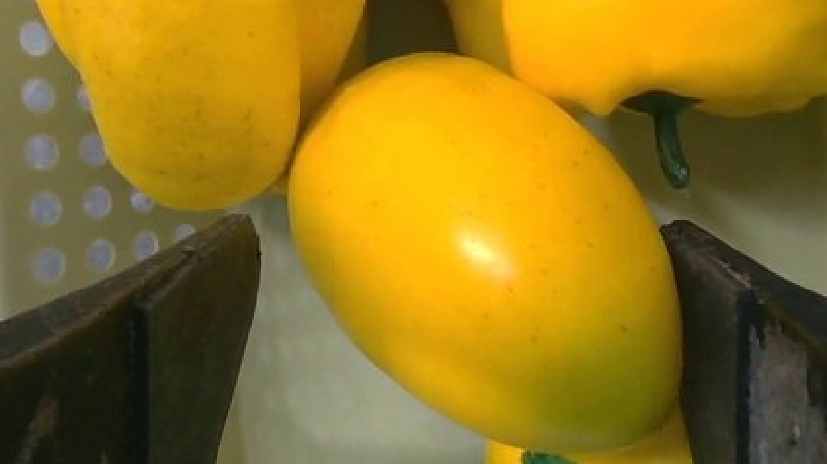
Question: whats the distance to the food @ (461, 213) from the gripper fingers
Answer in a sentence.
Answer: The gap is 3.0 centimeters.

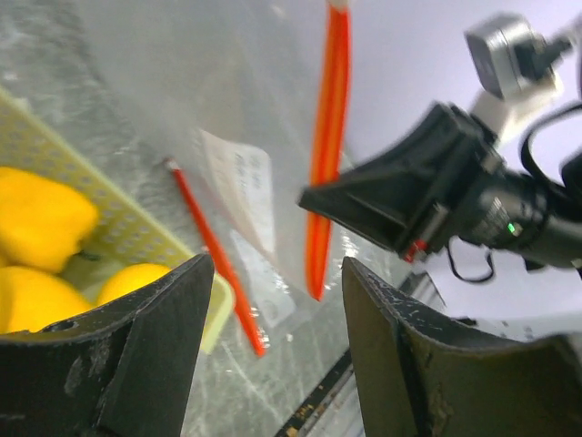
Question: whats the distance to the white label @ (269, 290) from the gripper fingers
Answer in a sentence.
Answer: The gap is 32.5 centimeters.

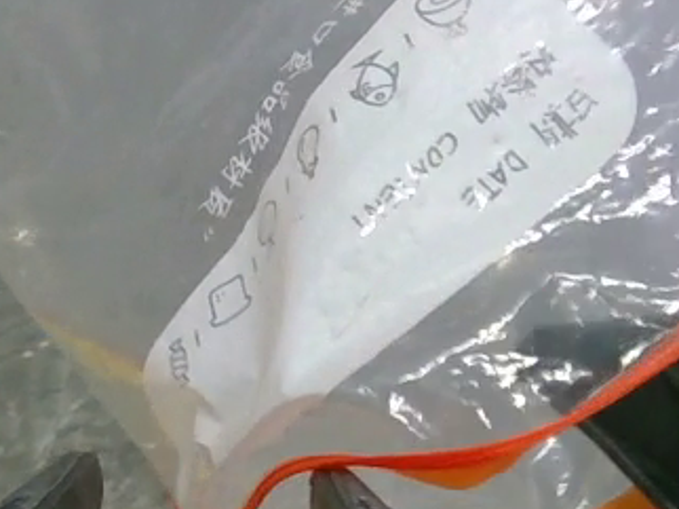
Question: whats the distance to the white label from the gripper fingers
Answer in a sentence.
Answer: The gap is 7.7 centimeters.

